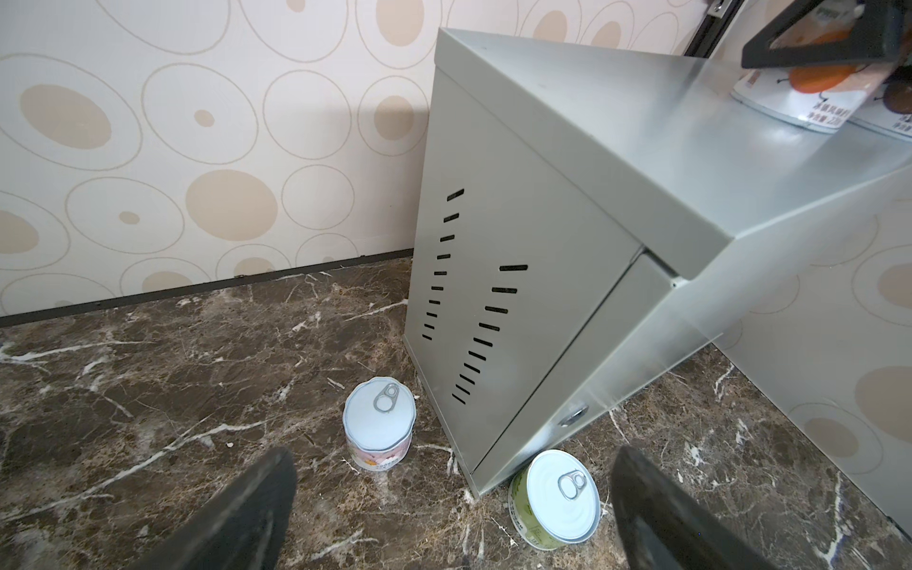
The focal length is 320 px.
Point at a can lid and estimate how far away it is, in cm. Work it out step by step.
Pixel: (378, 416)
Edges: (343, 413), (415, 413)
Size in pixels = 415 - 343 = 72 px
Actual size ~ 7.3 cm
Depth = focal length * actual size / size in pixels = 320 * 7.3 / 72 = 32.4 cm
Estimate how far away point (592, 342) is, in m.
0.160
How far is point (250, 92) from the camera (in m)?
0.363
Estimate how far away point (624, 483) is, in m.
0.088
